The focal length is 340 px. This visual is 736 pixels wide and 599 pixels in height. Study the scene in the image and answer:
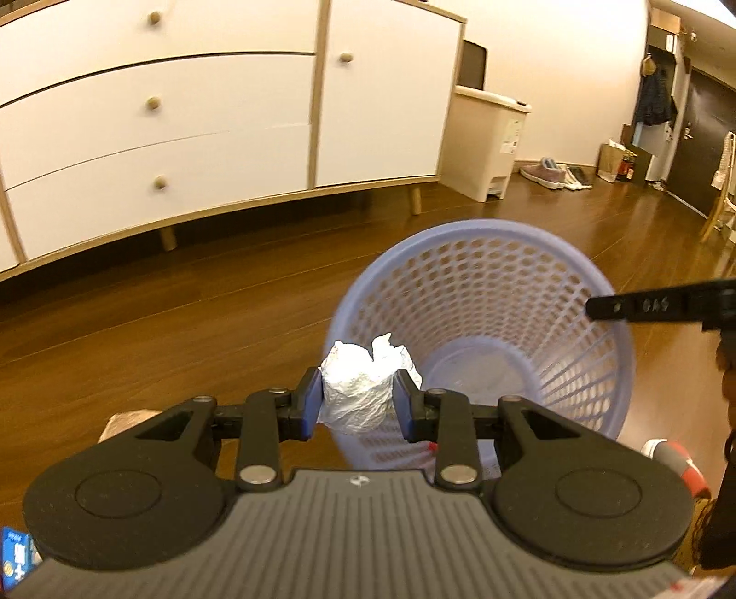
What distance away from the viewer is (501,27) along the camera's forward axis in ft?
2.987

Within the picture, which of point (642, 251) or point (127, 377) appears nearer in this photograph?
point (127, 377)

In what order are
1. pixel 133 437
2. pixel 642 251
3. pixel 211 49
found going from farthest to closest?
pixel 642 251 → pixel 211 49 → pixel 133 437

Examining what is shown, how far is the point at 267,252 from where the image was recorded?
67.9 cm

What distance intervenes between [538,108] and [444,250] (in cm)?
146.7

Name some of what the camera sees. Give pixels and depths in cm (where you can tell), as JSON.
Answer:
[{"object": "basket", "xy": [478, 295]}, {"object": "crumpled white tissue wad", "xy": [363, 392], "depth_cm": 13.0}]

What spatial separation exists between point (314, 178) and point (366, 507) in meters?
0.659

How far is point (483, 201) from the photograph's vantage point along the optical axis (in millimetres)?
1087

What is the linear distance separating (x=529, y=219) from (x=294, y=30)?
922 millimetres

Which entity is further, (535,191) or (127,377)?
(535,191)

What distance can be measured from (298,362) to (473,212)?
2.511 ft

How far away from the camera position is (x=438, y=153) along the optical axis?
80.3 cm

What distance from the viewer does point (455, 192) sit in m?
1.125

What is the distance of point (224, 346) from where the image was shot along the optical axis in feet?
1.525

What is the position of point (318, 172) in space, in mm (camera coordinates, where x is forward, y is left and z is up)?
(639, 97, 250)

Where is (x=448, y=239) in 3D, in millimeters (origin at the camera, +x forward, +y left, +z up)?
(275, -66, 49)

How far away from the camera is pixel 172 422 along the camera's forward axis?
0.259ft

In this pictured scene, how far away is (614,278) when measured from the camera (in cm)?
84.7
